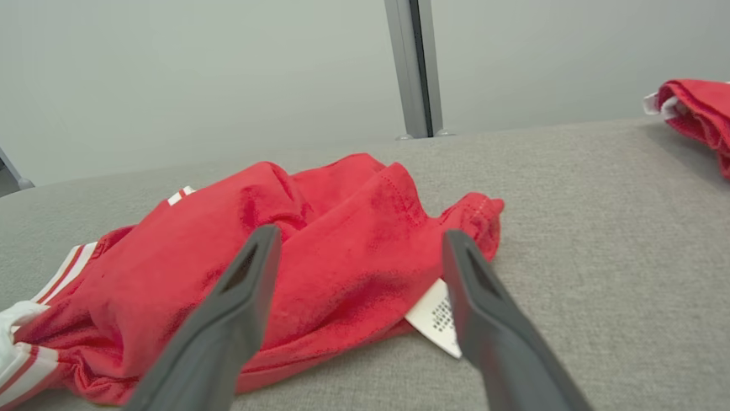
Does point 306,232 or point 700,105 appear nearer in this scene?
point 306,232

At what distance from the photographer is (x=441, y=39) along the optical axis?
618 millimetres

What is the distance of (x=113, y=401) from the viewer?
197 millimetres

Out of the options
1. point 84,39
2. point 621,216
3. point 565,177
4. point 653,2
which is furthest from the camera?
point 84,39

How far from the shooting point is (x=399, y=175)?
0.772 feet

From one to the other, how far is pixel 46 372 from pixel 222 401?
0.189 m

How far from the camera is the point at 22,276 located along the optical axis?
329 millimetres

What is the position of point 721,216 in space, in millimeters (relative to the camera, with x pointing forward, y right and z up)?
(228, 203, -6)

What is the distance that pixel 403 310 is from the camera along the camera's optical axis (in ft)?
0.620

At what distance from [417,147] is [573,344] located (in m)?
0.253

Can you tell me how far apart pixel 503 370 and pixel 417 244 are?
13.0cm

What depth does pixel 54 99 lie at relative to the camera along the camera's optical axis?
2.746 feet

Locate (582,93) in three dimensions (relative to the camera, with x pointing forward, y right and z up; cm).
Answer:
(61.4, 32.4, 16.7)

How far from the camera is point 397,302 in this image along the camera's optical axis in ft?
0.621

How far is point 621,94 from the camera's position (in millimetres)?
601

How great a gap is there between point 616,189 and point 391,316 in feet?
0.602

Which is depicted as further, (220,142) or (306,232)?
(220,142)

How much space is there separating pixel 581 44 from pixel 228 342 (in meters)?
0.651

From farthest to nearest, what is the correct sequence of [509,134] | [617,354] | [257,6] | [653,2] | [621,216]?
[257,6], [653,2], [509,134], [621,216], [617,354]

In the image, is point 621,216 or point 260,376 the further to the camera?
point 621,216

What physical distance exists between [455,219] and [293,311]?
0.308 ft

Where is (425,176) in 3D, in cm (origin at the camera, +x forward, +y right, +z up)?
(33.2, 4.8, 2.4)

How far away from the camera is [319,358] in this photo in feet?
0.607
